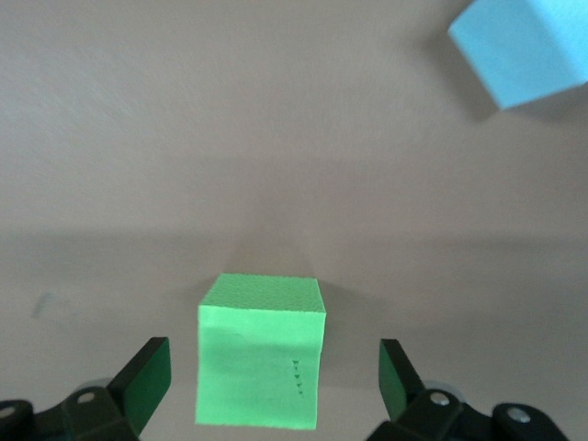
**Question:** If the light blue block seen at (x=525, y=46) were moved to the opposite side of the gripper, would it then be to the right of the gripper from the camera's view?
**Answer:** no

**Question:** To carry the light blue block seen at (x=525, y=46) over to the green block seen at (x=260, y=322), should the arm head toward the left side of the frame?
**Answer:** yes

